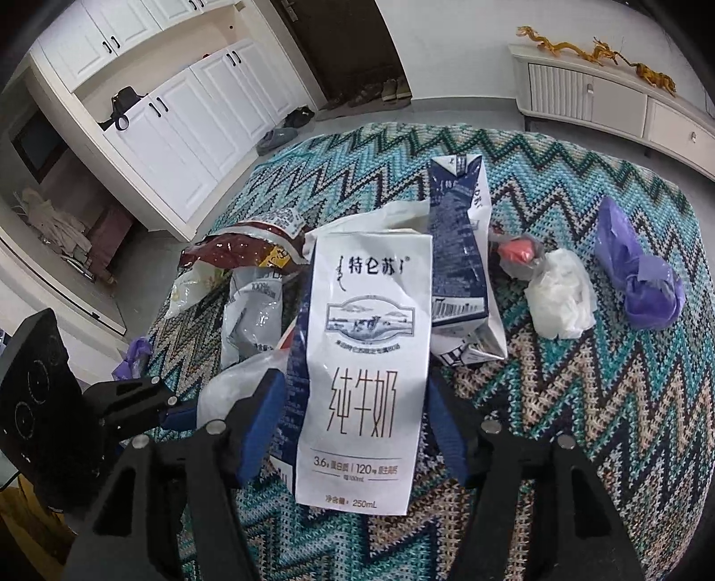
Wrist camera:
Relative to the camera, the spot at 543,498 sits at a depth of 4.8 cm.
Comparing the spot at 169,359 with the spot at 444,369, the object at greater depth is the spot at 169,359.
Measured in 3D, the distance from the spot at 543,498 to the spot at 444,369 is 10.0 cm.
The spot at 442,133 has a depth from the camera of 25.6 cm.
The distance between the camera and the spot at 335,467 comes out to 10.1 cm.
